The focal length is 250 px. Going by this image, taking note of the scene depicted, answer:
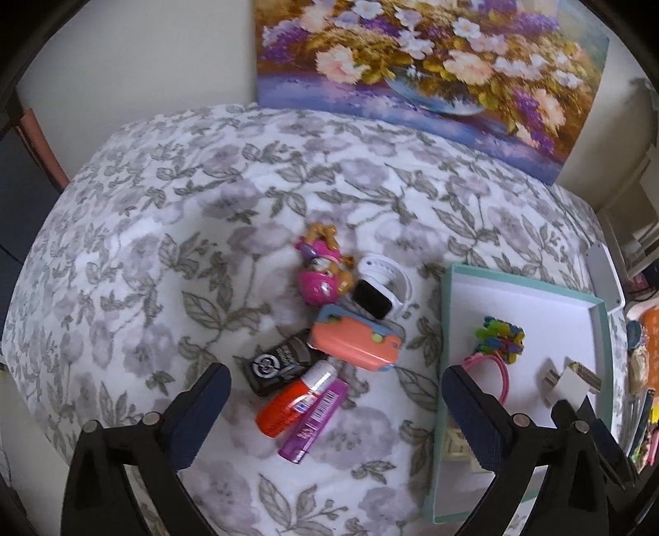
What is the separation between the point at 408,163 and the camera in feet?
1.012

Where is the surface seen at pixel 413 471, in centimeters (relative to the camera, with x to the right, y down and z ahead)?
(6.8, 15.5, 16.8)

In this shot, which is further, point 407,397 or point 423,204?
point 423,204

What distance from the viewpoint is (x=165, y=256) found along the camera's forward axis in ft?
0.787

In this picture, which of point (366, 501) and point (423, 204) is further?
point (423, 204)

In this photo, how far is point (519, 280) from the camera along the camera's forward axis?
0.704ft

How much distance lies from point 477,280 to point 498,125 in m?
0.302

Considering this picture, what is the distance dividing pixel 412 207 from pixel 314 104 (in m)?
0.271

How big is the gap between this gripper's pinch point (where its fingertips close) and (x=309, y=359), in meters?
0.066

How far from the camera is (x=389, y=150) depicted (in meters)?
0.317

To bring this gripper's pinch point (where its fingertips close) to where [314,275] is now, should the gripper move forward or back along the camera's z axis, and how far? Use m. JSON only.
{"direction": "forward", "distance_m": 0.066}

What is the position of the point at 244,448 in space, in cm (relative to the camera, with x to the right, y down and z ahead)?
(-7.4, 13.2, 17.3)

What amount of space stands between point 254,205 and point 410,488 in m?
0.330

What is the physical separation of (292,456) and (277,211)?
0.241 m

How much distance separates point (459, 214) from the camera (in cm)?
27.6

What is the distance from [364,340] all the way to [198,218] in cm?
23.5

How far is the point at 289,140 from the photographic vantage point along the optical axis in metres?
0.324

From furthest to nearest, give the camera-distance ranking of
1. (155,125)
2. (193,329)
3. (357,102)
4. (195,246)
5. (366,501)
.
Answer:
(155,125), (357,102), (195,246), (193,329), (366,501)

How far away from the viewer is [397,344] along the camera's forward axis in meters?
0.195

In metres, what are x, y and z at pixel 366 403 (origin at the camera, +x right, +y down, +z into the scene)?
(0.027, 0.094, 0.193)

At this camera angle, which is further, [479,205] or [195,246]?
[479,205]

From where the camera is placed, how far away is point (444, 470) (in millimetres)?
166

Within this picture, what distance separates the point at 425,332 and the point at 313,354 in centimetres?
10.4

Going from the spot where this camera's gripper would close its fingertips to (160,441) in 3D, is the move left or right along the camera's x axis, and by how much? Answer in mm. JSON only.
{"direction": "left", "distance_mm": 54}

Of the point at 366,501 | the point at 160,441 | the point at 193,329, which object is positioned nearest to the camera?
the point at 160,441

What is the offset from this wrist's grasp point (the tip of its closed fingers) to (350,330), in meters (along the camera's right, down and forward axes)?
(0.013, -0.004, 0.060)

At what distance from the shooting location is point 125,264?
0.235 metres
